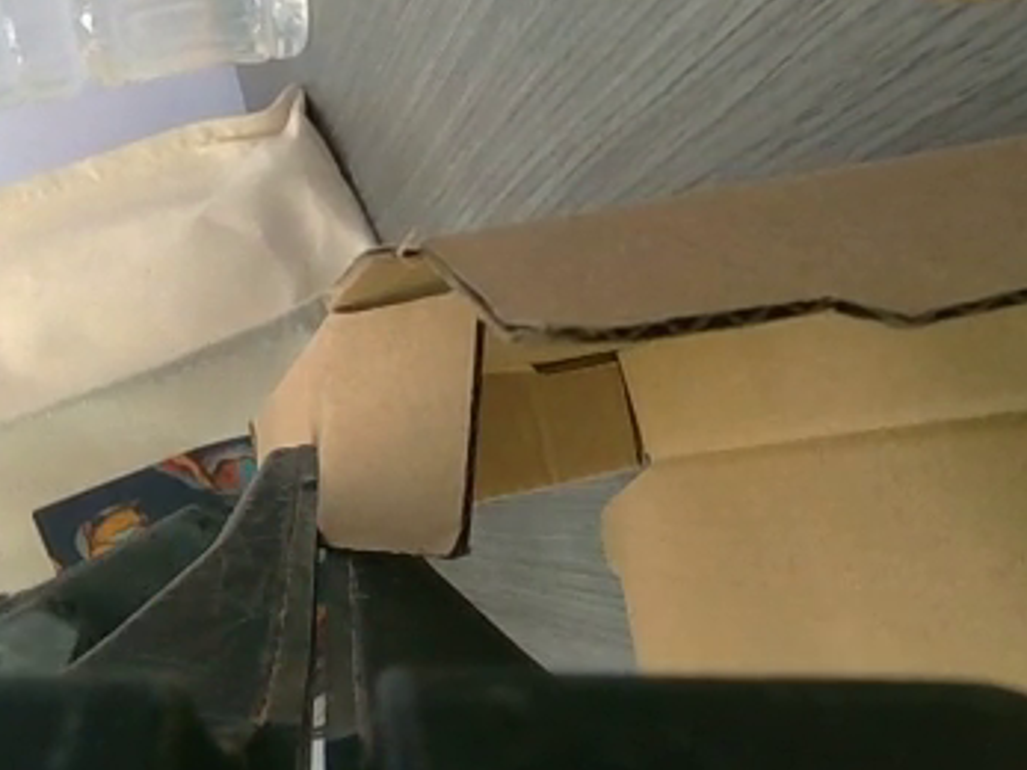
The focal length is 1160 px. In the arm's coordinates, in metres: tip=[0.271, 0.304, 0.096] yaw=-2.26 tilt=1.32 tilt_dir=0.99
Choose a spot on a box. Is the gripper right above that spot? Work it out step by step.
Box: pixel (844, 365)
Going straight down, the gripper lands at: (886, 362)
Error right in the picture ≈ -0.005 m
Error up in the picture ≈ -0.008 m
Picture right, in the arm's axes = (cos(yaw), sin(yaw)) = (cos(-2.26), sin(-2.26)) = (-0.636, -0.772)
Picture up, in the arm's axes = (-sin(yaw), cos(yaw)) = (0.772, -0.636)
Move = error right × picture right + error up × picture up = -0.005 × (-0.636, -0.772) + (-0.008) × (0.772, -0.636) = (-0.003, 0.009) m
New position = tip + move = (0.271, 0.304) + (-0.003, 0.009) = (0.268, 0.313) m
Distance to move = √((-0.003)² + 0.009²) = 0.009 m
Lined up (within 0.02 m)? 0.009 < 0.02, so yes
